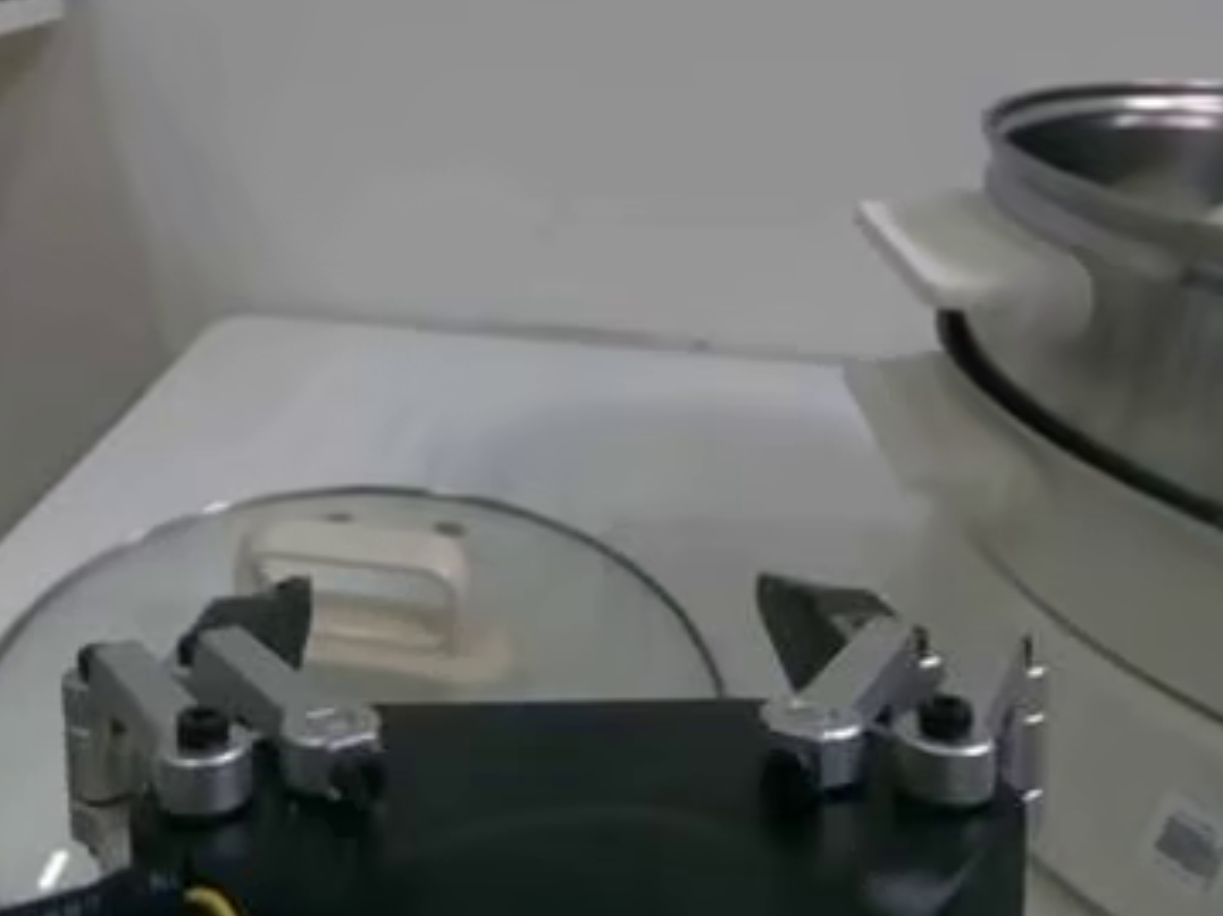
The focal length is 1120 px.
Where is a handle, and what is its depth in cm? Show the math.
Pixel: (972, 263)
Endpoints: (862, 233), (1083, 274)
Size in pixels = sqrt((1083 - 862)^2 + (274 - 233)^2) = 225 px
Actual size ≈ 6.9 cm
Depth = focal length * actual size / size in pixels = 1120 * 6.9 / 225 = 34.3 cm
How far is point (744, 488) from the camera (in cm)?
57.8
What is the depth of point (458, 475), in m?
0.58
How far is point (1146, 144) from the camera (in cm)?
44.1
